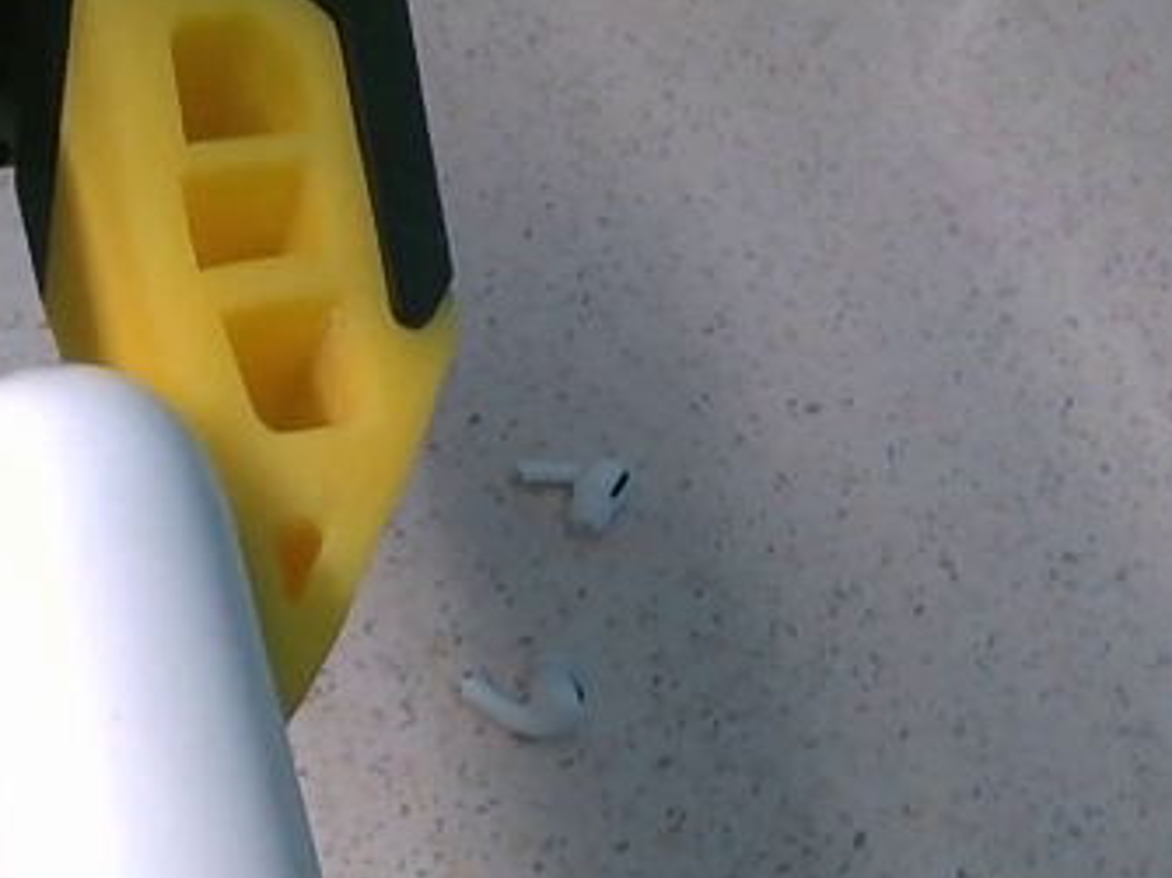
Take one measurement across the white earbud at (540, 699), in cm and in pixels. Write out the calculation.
True size ≈ 2.5 cm
Opposite edges: (485, 713), (583, 689)
Apparent size = √((583 − 485)² + (713 − 689)²) = 101 px
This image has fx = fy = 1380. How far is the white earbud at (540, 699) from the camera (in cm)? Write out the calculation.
Distance = focal length × true size / apparent size = 1380 × 2.5 / 101 = 34.2 cm
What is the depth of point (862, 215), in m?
0.475
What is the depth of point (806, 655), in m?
0.370
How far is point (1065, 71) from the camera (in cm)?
53.6
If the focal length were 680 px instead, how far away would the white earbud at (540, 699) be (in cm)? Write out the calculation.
Distance = focal length × true size / apparent size = 680 × 2.5 / 101 = 16.8 cm
